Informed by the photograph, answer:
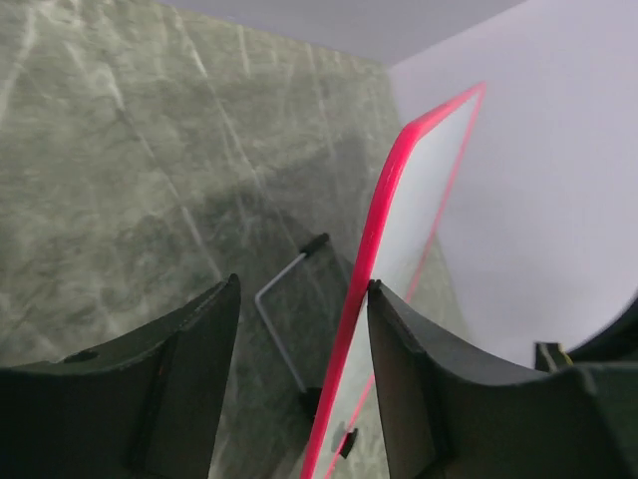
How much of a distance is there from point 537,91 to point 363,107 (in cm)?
35.9

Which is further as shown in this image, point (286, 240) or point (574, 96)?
point (574, 96)

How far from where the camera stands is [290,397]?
13.78 inches

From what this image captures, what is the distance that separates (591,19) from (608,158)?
24.5cm

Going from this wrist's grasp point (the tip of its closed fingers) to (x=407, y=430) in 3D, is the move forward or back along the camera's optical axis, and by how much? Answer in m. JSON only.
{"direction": "back", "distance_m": 0.063}

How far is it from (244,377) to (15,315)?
0.543 feet

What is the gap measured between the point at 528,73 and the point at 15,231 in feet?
2.752

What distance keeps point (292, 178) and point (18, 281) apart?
0.919 feet

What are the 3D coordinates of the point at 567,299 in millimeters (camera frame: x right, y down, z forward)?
(532, 123, 822)

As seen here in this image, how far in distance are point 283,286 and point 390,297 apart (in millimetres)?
261

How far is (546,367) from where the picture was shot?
1.023ft

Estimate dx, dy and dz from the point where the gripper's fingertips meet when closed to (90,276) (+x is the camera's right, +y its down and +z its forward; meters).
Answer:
(-0.128, 0.003, 0.079)

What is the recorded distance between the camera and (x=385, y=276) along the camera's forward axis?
0.620ft

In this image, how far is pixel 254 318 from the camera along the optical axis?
334mm

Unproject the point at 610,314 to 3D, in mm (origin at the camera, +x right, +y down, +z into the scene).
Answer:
(602, 149, 792)

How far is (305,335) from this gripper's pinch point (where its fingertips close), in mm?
251

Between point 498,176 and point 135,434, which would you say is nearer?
point 135,434

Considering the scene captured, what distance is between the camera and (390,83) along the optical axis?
82.2cm

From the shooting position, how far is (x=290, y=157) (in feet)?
1.432

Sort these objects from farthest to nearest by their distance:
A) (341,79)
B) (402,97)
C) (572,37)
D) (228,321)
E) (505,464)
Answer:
(402,97)
(572,37)
(341,79)
(228,321)
(505,464)

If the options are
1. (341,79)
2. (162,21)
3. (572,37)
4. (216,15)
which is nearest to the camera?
(162,21)

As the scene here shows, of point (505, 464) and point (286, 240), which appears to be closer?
point (505, 464)

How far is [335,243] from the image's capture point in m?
0.478

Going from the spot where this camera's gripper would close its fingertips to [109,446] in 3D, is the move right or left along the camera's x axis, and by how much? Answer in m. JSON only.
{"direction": "left", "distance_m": 0.027}

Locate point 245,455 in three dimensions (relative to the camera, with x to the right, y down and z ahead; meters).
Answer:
(-0.055, 0.162, 0.294)

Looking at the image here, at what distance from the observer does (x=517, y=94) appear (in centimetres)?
75.6

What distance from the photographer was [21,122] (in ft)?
0.706
